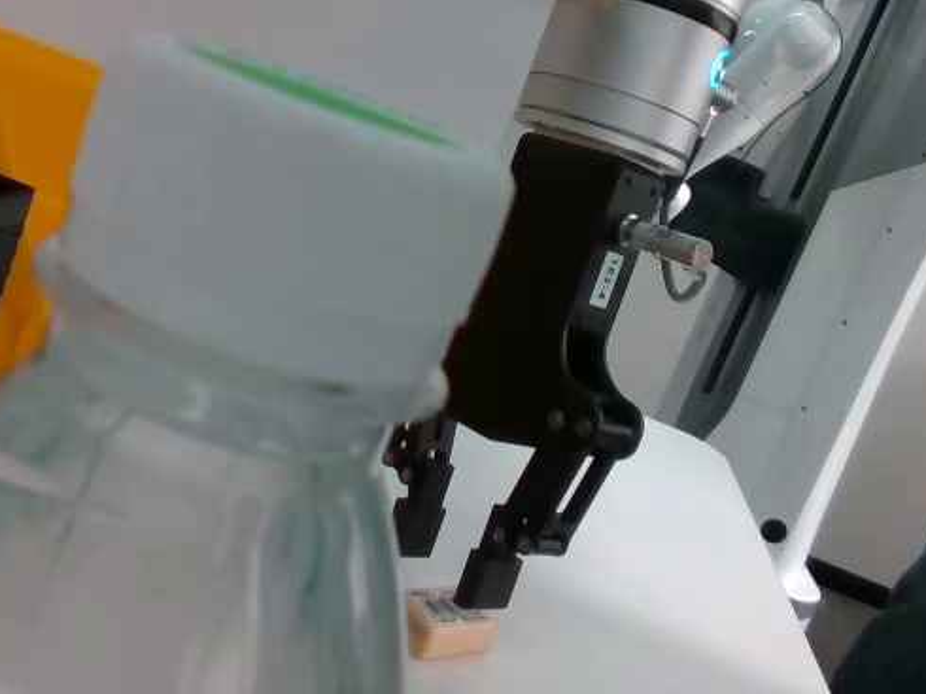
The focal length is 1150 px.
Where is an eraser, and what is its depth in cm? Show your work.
Pixel: (448, 624)
Endpoints: (451, 589), (451, 657)
Apparent size = 657 - 589 = 68 px
Real size ≈ 2.3 cm
Depth = focal length × real size / apparent size = 1150 × 2.3 / 68 = 38.9 cm
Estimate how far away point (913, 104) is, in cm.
190.6
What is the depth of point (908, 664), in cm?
132.1
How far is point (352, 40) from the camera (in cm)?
79.8
